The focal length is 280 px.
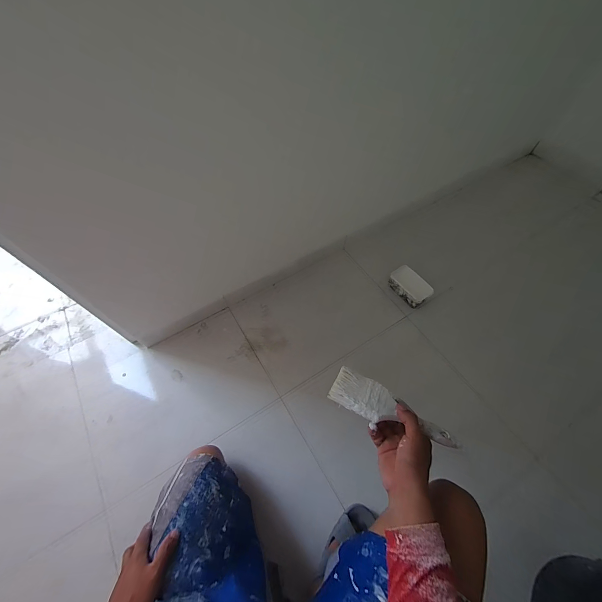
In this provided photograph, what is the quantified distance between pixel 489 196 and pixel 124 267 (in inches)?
67.33

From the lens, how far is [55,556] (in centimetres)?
66.2

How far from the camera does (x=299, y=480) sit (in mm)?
729

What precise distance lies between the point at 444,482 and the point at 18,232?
0.872 meters

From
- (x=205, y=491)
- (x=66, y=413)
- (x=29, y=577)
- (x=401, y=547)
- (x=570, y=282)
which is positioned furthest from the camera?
(x=570, y=282)

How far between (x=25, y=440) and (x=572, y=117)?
230.5 centimetres

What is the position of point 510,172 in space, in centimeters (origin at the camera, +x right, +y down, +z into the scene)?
(103.8, -63.9, 138.1)

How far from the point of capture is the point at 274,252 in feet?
3.250

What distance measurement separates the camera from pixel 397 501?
0.383 m

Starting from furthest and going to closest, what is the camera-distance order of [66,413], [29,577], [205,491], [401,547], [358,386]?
1. [66,413]
2. [29,577]
3. [205,491]
4. [358,386]
5. [401,547]

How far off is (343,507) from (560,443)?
64.1 centimetres

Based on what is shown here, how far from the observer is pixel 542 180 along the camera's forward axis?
133.7cm

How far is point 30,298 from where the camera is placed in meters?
1.022

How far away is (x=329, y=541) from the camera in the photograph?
638 mm

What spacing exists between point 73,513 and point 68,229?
2.293ft

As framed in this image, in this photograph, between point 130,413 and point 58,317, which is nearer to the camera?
point 130,413

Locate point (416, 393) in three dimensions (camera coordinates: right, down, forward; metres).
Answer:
(0.341, 0.274, 0.825)

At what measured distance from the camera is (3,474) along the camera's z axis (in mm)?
761

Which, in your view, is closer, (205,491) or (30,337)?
(205,491)

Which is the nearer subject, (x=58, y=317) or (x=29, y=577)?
(x=29, y=577)

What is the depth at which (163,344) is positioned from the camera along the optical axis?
89.2cm

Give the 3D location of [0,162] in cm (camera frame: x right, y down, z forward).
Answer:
(-47.7, -22.0, 44.2)

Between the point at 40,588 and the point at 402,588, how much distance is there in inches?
32.98
